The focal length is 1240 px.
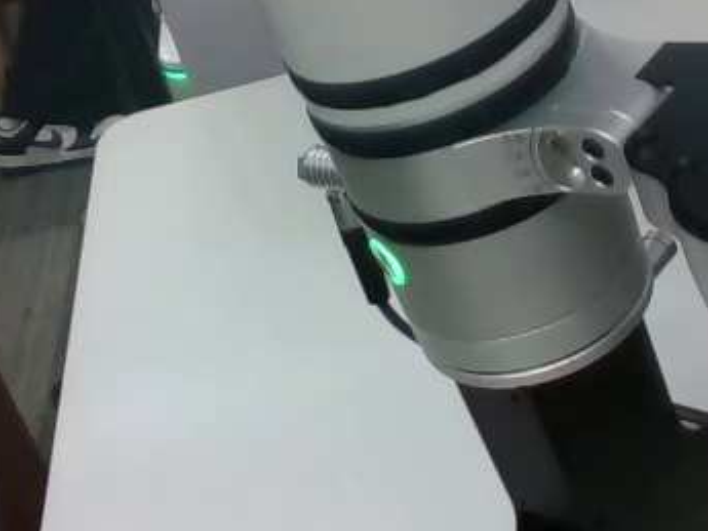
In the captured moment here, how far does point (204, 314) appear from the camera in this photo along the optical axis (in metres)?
0.574

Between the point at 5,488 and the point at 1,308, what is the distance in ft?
3.577

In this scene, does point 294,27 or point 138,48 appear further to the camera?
point 138,48

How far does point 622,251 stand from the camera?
0.882 ft

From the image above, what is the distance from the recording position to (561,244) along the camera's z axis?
25.8 cm

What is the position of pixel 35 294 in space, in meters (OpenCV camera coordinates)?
(-0.498, 0.045, 1.940)

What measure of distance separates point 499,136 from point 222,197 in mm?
427

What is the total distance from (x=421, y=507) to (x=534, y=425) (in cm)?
17.4

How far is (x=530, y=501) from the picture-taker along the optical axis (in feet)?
1.037

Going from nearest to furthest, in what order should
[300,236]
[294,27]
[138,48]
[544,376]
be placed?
[294,27] < [544,376] < [300,236] < [138,48]

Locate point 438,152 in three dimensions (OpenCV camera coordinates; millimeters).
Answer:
(16, -22, 239)

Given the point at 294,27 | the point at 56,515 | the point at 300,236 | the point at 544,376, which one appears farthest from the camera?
the point at 300,236

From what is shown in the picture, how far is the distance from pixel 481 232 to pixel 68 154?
2081 mm

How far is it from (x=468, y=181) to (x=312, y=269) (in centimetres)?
34.4

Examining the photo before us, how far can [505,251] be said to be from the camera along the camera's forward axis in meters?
0.256

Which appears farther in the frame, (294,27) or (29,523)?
(29,523)

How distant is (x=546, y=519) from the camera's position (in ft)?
1.041

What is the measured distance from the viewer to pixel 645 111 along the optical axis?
0.730 feet

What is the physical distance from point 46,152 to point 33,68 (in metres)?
0.153

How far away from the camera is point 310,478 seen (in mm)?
477

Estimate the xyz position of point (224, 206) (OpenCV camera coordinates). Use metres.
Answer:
(-0.067, -0.031, 0.643)

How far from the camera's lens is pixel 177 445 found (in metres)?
0.508
